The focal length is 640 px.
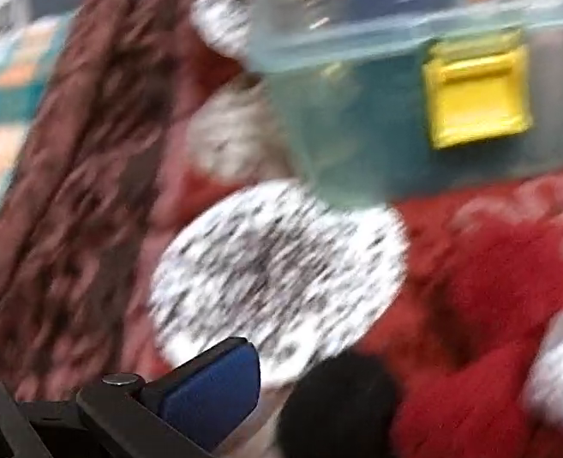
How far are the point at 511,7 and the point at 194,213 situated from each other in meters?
0.228

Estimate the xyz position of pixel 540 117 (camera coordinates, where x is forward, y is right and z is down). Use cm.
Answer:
(33.1, 14.2, -6.2)

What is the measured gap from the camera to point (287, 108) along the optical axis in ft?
1.076

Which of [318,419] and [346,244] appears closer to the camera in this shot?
[318,419]

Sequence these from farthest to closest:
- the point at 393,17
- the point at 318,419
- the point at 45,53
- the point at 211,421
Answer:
the point at 45,53 > the point at 393,17 > the point at 318,419 > the point at 211,421

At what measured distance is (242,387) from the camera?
0.138 m

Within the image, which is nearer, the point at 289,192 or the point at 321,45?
the point at 321,45

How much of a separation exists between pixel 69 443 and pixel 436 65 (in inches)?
10.17

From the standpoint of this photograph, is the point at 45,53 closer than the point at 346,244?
No

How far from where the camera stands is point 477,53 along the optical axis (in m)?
0.299

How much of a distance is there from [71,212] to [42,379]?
136 mm

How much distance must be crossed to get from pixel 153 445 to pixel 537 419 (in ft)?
0.466

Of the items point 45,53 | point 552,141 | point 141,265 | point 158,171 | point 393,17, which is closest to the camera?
point 393,17

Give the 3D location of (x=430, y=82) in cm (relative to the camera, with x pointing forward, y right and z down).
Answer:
(30.8, 7.3, -7.3)

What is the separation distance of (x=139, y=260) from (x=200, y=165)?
0.089 metres

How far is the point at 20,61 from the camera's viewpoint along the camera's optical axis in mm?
581

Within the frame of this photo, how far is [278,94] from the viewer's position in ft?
1.056

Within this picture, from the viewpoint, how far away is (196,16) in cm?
53.5

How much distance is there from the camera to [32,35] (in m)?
0.609

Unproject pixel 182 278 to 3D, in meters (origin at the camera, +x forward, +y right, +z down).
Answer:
(0.369, -0.058, 0.028)

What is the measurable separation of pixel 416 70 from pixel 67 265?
24.6cm

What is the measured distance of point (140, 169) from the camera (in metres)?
0.456

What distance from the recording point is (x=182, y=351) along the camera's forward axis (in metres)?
0.332
